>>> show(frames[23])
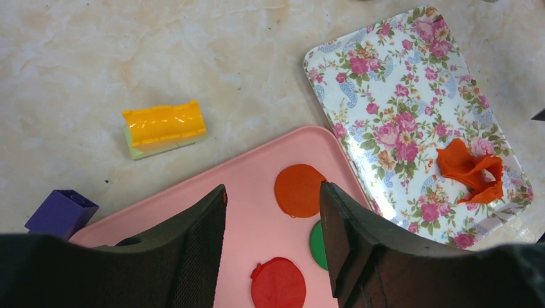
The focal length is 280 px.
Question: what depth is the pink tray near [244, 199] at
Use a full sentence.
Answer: The camera sees the pink tray near [244, 199] at a depth of 12.0 inches.

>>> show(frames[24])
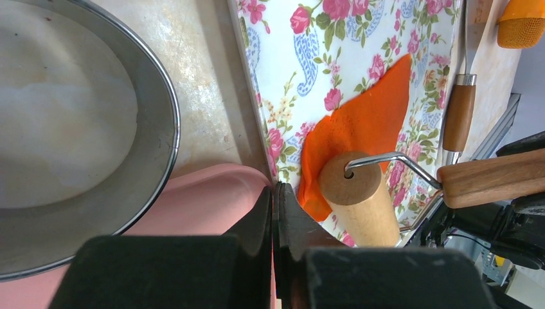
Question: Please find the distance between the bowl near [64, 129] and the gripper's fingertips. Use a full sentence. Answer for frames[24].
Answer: The bowl near [64, 129] lies roughly 3.8 inches from the fingertips.

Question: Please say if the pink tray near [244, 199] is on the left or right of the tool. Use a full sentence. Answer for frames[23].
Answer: Aligning the TCP with the pink tray near [244, 199] requires a shift to the left.

